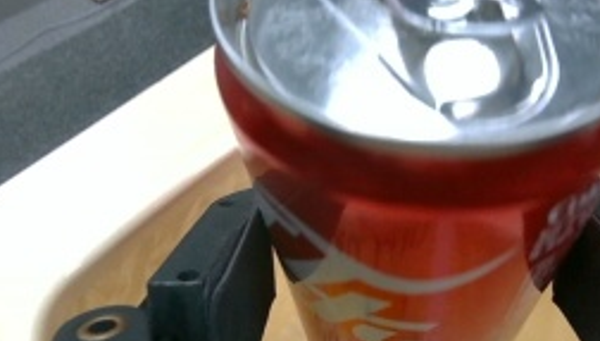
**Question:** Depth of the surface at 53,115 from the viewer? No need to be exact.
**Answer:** About 136 centimetres.

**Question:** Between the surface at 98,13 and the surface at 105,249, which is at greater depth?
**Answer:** I'd go with the surface at 98,13.

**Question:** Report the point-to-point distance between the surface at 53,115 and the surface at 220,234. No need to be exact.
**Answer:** About 141 centimetres.

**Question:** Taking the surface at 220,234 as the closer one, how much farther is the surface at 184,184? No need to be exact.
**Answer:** I'd say 8 centimetres.

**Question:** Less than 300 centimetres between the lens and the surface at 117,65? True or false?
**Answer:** true

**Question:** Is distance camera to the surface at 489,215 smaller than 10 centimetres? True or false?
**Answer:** true

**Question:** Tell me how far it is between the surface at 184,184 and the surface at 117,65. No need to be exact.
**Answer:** Estimated: 139 centimetres.

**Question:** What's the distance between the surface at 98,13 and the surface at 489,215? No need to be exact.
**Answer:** About 172 centimetres.

